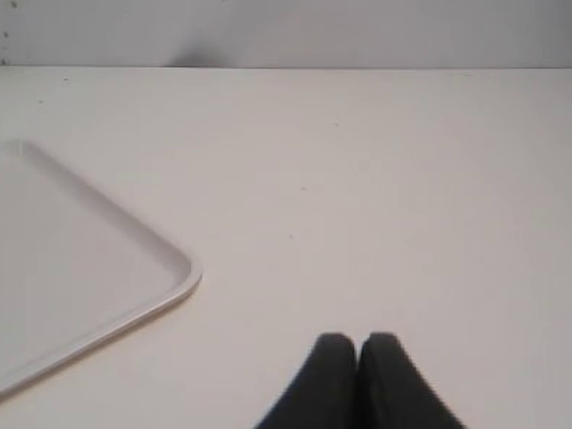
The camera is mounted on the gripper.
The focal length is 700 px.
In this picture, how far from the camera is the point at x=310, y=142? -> 59.1 cm or so.
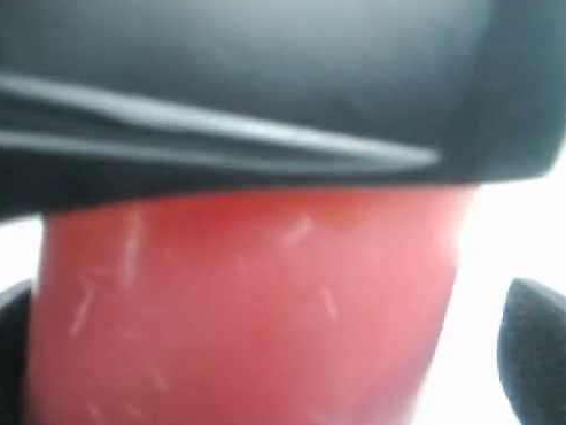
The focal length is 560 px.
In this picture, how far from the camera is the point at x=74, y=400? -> 7.8 cm or so.
